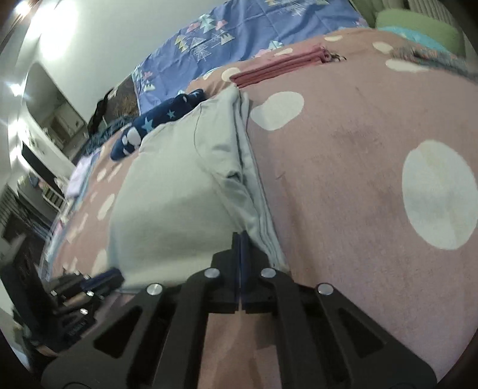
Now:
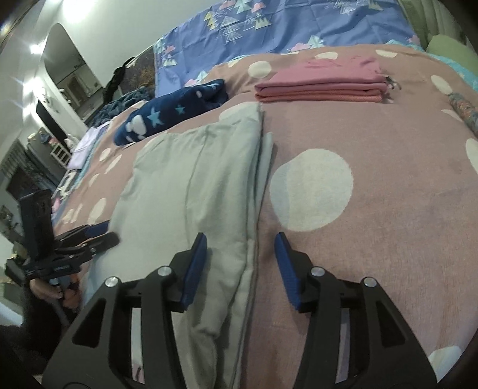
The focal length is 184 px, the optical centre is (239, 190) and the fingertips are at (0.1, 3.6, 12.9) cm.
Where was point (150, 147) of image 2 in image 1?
[153, 134]
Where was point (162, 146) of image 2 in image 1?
[164, 131]
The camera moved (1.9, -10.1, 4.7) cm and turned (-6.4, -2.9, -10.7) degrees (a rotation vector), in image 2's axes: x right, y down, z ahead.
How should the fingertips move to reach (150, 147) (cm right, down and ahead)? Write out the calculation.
Same point in image 1: (153, 134)
Lens distortion: too large to triangulate
Estimated depth ≈ 26.4 cm
Right of the camera ≈ -14.3 cm
Down from the camera ≈ -6.7 cm
Offset = (right, down, depth) - fingertips = (-14.3, -6.7, 26.4) - (0.1, 3.6, 12.9) = (-14.4, -10.3, 13.5) cm
If I closed now, would that point be between the fingertips? no
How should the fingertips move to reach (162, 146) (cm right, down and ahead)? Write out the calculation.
Same point in image 1: (164, 131)
Lens distortion: too large to triangulate
Estimated depth ≈ 25.0 cm
Right of the camera ≈ -11.4 cm
Down from the camera ≈ -6.5 cm
Offset = (right, down, depth) - fingertips = (-11.4, -6.5, 25.0) - (0.1, 3.6, 12.9) = (-11.5, -10.1, 12.1) cm
If I closed now, would that point be between the fingertips? no
